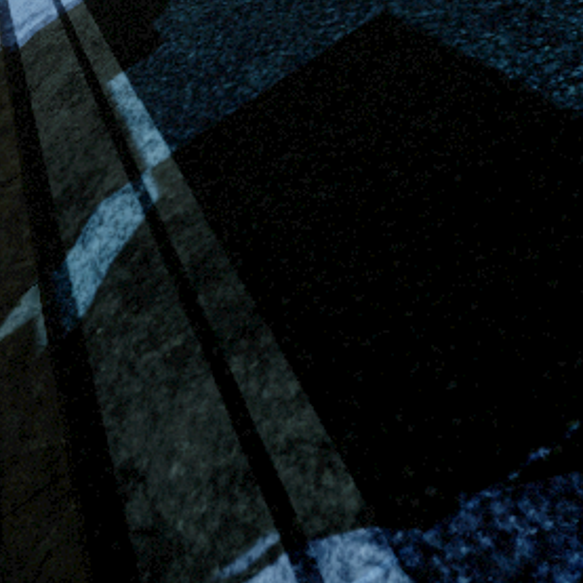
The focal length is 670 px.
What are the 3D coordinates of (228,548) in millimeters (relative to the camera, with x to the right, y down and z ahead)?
(-170, 733, 1914)

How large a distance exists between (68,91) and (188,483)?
3679 mm

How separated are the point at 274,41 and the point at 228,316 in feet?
6.86

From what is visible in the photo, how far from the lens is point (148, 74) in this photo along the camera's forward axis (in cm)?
453

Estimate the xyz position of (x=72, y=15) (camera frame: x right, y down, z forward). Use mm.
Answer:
(-1831, -2349, 6208)

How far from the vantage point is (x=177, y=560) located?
1989mm

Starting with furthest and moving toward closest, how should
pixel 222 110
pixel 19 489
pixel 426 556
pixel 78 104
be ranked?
pixel 78 104 > pixel 222 110 > pixel 19 489 > pixel 426 556

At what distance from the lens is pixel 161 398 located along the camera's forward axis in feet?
8.08

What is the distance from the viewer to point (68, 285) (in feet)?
11.0

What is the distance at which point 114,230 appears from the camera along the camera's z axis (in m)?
3.41

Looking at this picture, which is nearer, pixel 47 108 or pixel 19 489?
pixel 19 489

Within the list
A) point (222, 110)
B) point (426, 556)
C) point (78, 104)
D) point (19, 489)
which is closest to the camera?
point (426, 556)

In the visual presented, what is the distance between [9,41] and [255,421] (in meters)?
5.79

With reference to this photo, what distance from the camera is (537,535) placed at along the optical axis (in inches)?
59.4

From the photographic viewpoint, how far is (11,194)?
4.21 metres

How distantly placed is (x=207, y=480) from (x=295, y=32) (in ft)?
9.08

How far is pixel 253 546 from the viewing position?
1877 mm

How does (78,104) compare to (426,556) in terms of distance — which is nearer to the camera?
(426,556)

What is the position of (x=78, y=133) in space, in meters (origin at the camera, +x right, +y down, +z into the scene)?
(-1.28, -0.96, 4.41)

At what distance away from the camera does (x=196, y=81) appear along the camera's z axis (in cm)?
413

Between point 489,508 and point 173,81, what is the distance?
3.44 metres

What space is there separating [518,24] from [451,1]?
20.8 inches

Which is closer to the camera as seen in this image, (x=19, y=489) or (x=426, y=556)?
(x=426, y=556)
